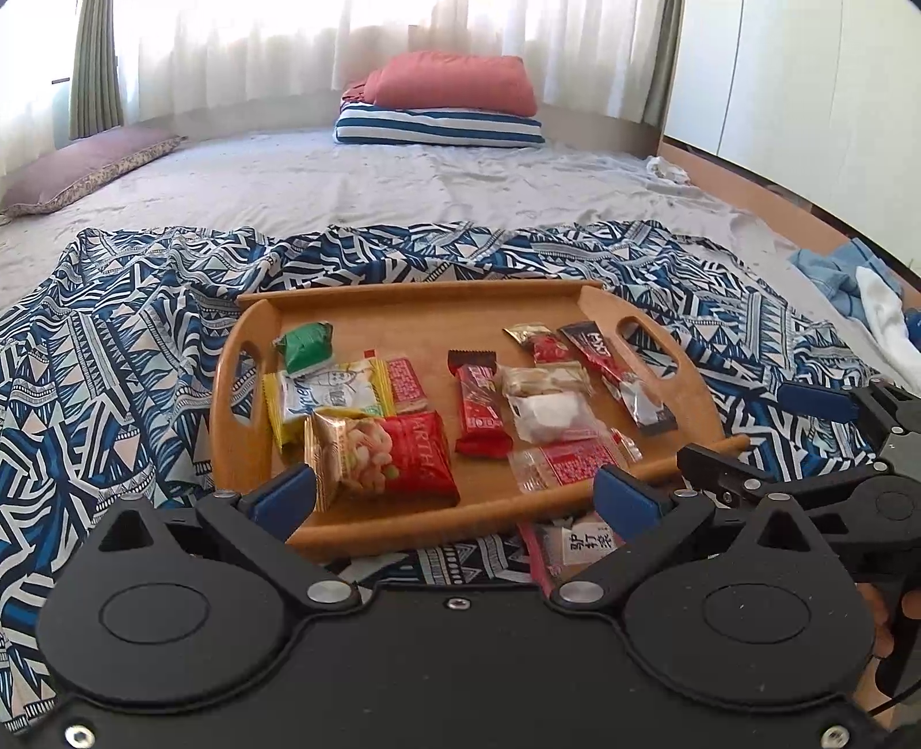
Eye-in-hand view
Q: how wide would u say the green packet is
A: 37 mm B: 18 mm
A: A
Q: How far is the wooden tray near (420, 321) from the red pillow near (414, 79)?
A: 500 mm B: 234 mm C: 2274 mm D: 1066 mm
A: D
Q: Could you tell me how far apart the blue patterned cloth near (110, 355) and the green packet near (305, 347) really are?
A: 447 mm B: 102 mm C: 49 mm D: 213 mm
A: D
